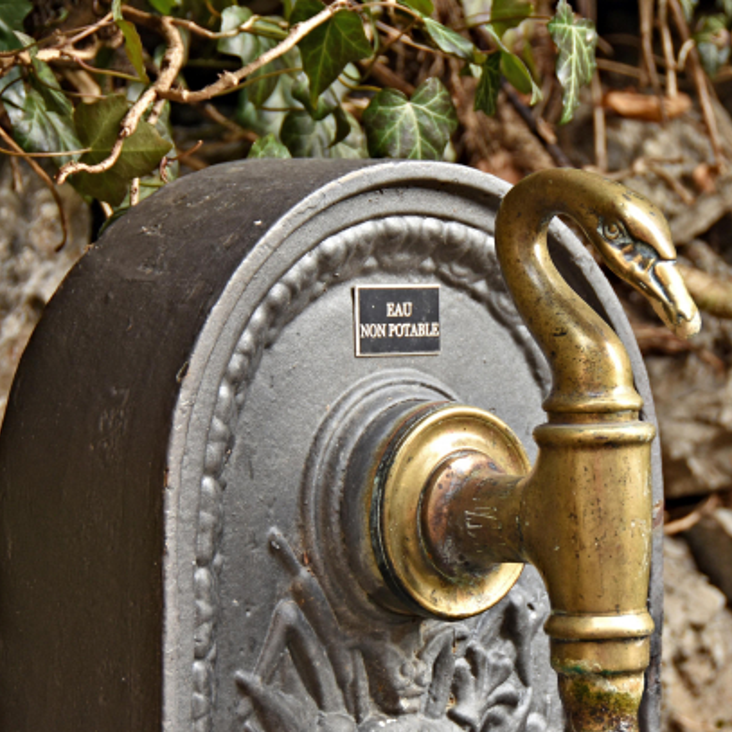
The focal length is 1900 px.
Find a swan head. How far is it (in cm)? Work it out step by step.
Position in the image: (641, 252)
Opposite edges: (598, 180), (695, 333)
Size in the image = sqrt((695 - 598)^2 + (333 - 180)^2) = 181 px
Real size: about 5.6 cm
Distance from the camera = focal length * real size / size in the image = 1900 * 5.6 / 181 = 58.8 cm
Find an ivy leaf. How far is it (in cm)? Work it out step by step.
Position in the image: (101, 142)
Opposite edges: (108, 98), (119, 202)
Size in the image = sqrt((119 - 108)^2 + (202 - 98)^2) = 105 px
Real size: about 3.8 cm
Distance from the camera = focal length * real size / size in the image = 1900 * 3.8 / 105 = 68.8 cm
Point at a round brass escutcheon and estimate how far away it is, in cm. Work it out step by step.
Position in the image: (412, 495)
Opposite edges: (432, 615), (445, 405)
Size in the image = sqrt((445 - 432)^2 + (615 - 405)^2) = 210 px
Real size: about 7.0 cm
Distance from the camera = focal length * real size / size in the image = 1900 * 7.0 / 210 = 63.3 cm
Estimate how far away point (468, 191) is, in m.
0.660
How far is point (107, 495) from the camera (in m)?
0.601
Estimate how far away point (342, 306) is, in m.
0.635
